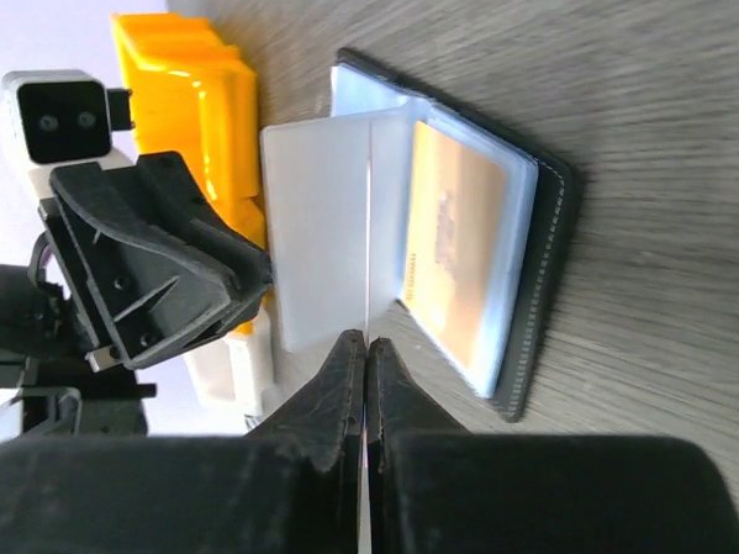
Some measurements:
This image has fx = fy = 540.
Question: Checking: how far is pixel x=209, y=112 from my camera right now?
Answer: ~0.375 m

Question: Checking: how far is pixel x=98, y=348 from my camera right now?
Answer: ~0.253 m

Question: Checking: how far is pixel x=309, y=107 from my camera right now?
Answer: ~0.317 m

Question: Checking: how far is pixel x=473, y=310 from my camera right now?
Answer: ~0.196 m

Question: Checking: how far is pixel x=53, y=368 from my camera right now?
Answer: ~0.323 m

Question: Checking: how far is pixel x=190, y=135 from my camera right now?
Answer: ~0.527 m

